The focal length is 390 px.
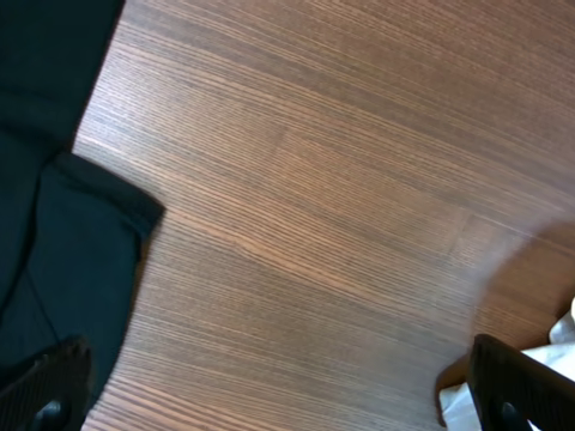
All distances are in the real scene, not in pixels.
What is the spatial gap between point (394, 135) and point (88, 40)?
22.8cm

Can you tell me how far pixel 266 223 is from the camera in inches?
11.49

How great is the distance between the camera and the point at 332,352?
0.31m

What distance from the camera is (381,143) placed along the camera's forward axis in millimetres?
298

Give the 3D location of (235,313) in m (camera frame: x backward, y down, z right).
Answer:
(-0.296, 0.074, -0.040)

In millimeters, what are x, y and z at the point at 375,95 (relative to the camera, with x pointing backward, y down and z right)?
(-294, -91, 66)

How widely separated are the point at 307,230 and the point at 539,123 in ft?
0.69

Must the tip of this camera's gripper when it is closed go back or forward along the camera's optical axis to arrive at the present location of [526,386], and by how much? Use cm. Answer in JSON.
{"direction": "back", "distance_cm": 2.1}

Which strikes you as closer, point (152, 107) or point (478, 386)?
point (478, 386)

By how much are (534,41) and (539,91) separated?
0.129 feet

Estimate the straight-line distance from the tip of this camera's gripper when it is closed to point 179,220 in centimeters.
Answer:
20.5

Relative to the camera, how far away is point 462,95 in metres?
0.30

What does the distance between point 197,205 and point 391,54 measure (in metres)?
0.18

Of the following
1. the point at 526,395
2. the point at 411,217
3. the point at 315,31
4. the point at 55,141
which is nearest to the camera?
the point at 526,395

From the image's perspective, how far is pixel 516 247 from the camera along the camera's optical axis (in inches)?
12.69

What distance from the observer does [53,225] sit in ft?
0.85

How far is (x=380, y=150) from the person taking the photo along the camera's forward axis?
299 mm

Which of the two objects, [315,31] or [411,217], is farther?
[411,217]

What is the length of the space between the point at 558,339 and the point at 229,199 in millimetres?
300

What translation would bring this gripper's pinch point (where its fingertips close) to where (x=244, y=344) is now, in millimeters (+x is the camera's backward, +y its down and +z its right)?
(-204, 65, -31)

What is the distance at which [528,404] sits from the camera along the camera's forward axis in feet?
0.24

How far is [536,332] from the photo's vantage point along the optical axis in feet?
1.09

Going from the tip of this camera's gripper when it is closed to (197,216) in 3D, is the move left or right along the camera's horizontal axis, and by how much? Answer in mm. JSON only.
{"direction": "left", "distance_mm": 64}

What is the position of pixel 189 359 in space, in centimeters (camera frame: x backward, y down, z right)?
(-29.4, 11.0, -7.4)

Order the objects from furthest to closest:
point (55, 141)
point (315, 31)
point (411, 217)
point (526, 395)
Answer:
1. point (411, 217)
2. point (315, 31)
3. point (55, 141)
4. point (526, 395)

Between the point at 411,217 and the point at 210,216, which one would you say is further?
the point at 411,217

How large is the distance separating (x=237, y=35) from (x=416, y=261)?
8.60 inches
